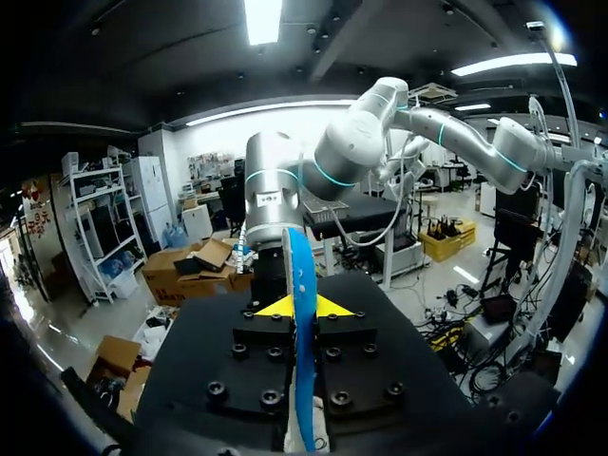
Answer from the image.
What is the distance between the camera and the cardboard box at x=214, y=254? 1358 millimeters
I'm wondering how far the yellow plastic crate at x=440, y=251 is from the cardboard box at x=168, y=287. 2666 millimeters
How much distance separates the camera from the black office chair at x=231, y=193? 3207 millimeters
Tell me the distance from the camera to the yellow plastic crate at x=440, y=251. 1811 millimeters
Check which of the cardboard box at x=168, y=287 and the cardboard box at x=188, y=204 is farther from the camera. The cardboard box at x=188, y=204
